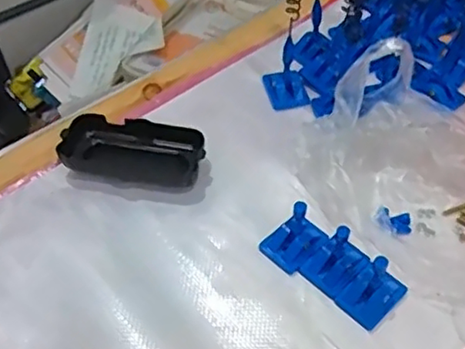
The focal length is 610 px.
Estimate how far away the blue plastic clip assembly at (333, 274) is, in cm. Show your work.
Edge pixels: (280, 224), (395, 306)
Real span ≈ 9.9 cm
Apparent span = √((395 − 280)² + (306 − 224)²) = 141 px
Depth = focal length × real span ÷ apparent span = 610 × 9.9 ÷ 141 = 42.8 cm
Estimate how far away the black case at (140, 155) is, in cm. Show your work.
Edge pixels: (60, 136), (204, 158)
Real span ≈ 11.7 cm
Apparent span = √((204 − 60)² + (158 − 136)²) = 146 px
Depth = focal length × real span ÷ apparent span = 610 × 11.7 ÷ 146 = 48.9 cm
